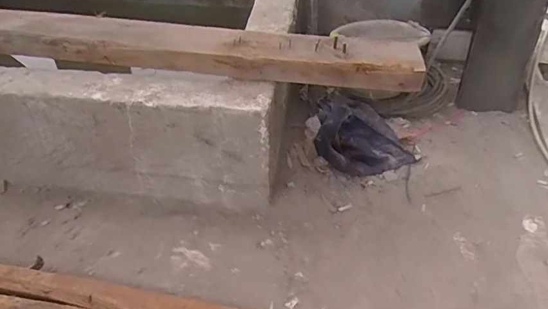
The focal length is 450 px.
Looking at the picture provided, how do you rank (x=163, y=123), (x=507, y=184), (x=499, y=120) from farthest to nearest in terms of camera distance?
(x=499, y=120), (x=507, y=184), (x=163, y=123)

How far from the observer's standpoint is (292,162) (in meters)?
1.149

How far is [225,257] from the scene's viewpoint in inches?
37.67

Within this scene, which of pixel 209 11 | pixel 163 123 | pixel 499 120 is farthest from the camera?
pixel 209 11

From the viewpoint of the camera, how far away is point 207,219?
102.4 cm

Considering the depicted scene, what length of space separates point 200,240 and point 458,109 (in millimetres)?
835

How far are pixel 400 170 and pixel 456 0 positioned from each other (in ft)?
1.915

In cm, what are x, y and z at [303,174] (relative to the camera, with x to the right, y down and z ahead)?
(7.1, 5.1, 112.3)

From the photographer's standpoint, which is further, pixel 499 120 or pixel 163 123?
pixel 499 120

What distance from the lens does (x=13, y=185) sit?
1.098 m

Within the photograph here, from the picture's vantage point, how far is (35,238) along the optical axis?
98.7 centimetres

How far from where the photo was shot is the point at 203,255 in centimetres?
96.2

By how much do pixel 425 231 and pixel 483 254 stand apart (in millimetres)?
121

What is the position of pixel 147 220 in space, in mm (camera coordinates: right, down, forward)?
(-295, 154, 1009)

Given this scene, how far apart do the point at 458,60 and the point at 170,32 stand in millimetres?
918

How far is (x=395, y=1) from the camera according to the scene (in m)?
1.403

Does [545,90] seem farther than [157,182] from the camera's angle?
Yes

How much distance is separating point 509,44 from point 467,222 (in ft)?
1.771

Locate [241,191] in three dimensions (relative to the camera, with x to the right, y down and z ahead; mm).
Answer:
(-75, 83, 999)

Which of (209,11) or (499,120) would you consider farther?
(209,11)

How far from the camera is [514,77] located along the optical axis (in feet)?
4.261

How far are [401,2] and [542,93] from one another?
1.586 feet

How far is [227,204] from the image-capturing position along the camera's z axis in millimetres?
1029
